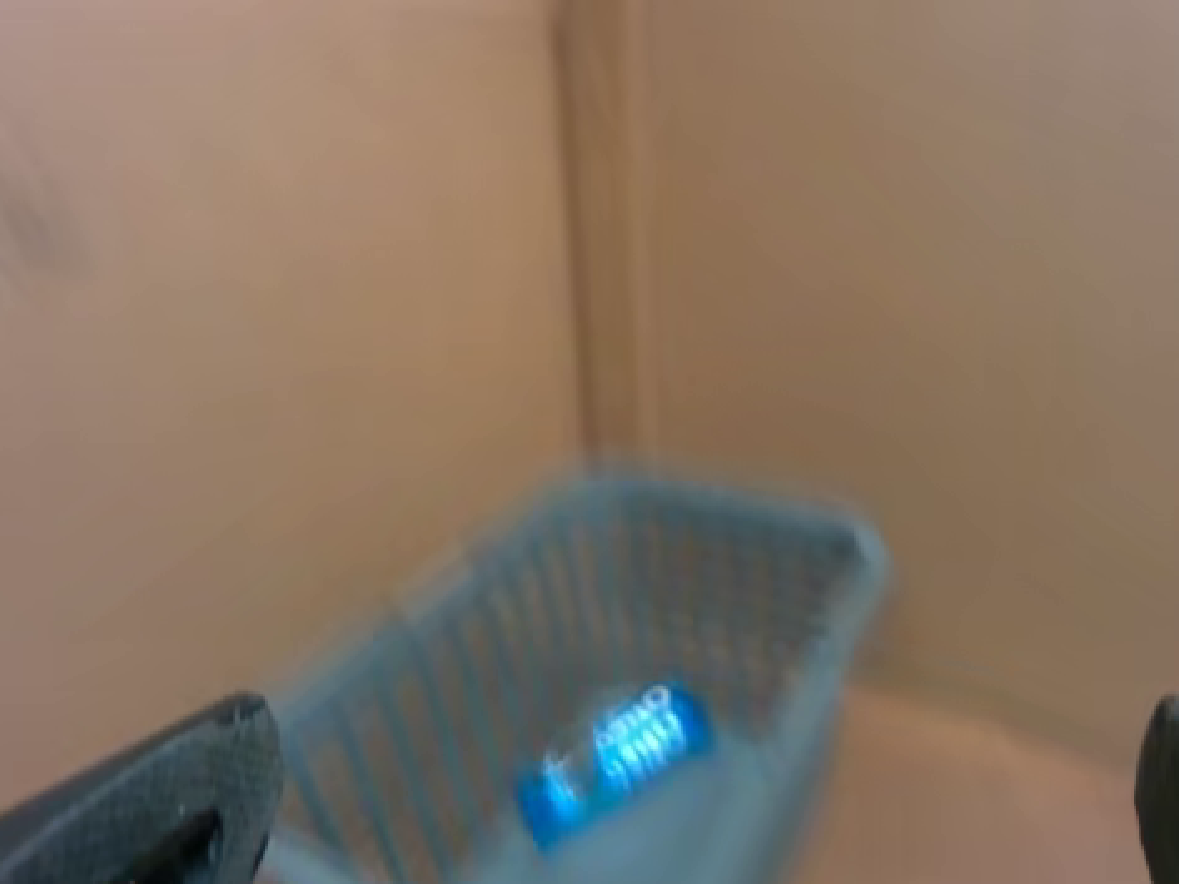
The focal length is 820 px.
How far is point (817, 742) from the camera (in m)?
0.544
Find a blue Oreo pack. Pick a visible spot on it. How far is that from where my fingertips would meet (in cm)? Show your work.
Where the fingertips would meet: pixel (688, 741), depth ~ 9.5 cm
Blue Oreo pack: pixel (652, 734), depth ~ 74.1 cm
Forward = object depth - fingertip depth = 74.1 - 9.5 = 64.6 cm
Right of the fingertips ~ -4.0 cm
Down from the fingertips ~ 22.3 cm
Total distance = sqrt(forward**2 + right**2 + down**2) = sqrt(64.6**2 + (-4.0)**2 + 22.3**2) = 68.5 cm
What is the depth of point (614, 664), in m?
0.783
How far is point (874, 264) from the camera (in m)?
0.703
